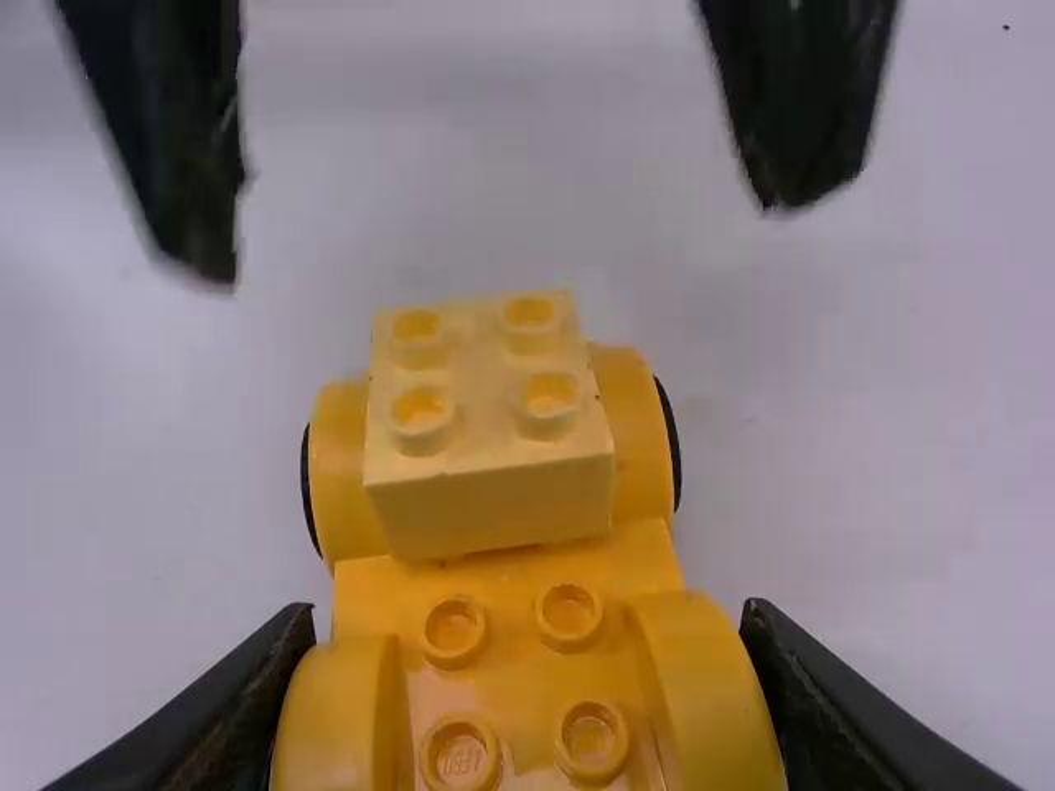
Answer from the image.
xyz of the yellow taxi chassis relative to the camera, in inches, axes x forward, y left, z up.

(3.7, 0.1, -1.0)

